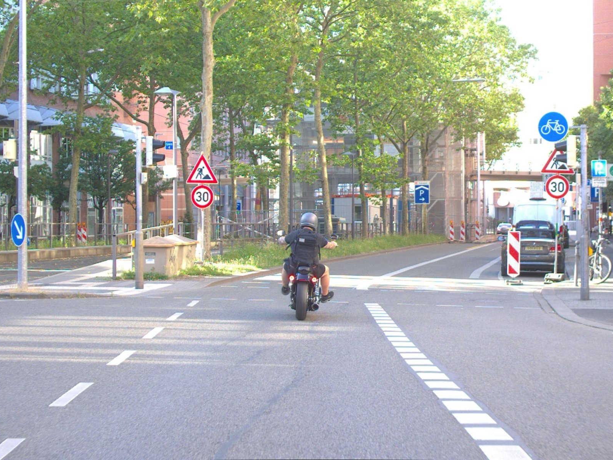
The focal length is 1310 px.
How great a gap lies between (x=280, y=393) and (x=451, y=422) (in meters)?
1.99

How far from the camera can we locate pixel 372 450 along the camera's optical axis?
27.2ft

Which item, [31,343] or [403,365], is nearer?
[403,365]

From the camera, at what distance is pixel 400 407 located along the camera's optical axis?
33.0 feet

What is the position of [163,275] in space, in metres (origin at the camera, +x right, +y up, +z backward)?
(-3.26, -1.01, -29.82)

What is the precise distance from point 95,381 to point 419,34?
45.0 meters

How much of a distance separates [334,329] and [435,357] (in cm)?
366

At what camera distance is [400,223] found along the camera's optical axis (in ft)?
249

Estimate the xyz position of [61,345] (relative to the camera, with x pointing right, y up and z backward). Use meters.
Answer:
(-2.80, -1.31, -14.99)

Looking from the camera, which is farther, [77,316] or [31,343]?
[77,316]

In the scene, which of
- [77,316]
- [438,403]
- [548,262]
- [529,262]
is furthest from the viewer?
[548,262]

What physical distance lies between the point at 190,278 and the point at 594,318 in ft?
38.0

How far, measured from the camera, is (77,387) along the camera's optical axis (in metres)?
11.2

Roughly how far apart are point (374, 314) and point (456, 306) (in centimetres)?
259

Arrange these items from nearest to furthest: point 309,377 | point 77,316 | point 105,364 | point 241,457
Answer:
point 241,457
point 309,377
point 105,364
point 77,316

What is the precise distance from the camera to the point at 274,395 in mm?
10854

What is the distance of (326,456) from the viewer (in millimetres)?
8017

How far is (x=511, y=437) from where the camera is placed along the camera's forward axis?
8717 mm

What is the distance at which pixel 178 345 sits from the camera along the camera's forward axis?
15312 mm

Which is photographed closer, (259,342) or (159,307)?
(259,342)

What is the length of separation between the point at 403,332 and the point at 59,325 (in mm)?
4618

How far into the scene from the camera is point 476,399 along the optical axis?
10648 millimetres

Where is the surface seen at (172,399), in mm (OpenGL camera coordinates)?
(-1082, -1355, -10572)
